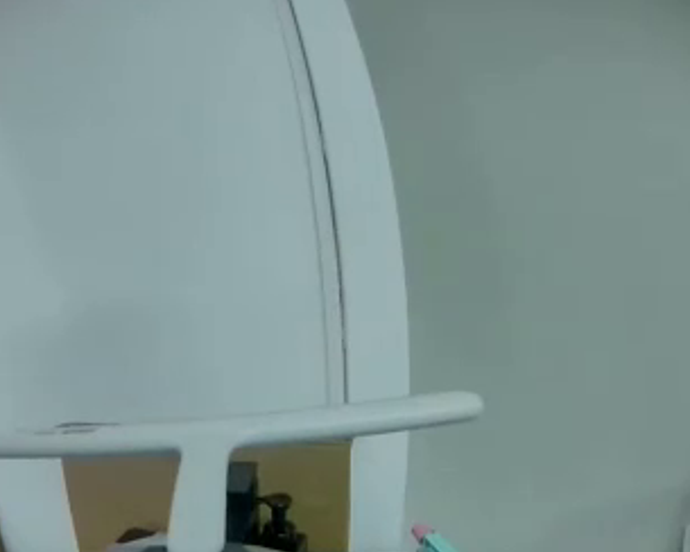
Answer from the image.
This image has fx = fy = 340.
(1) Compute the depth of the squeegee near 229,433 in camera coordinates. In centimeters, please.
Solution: The depth is 11.8 cm.
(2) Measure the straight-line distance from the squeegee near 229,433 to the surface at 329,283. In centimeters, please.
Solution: 44.6 cm or so.
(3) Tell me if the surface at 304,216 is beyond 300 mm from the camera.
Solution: yes
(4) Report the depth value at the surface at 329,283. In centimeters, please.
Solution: It's 56.1 cm away.
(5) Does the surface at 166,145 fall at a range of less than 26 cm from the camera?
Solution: no
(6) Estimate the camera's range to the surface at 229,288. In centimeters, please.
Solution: I'd estimate 56.2 cm.
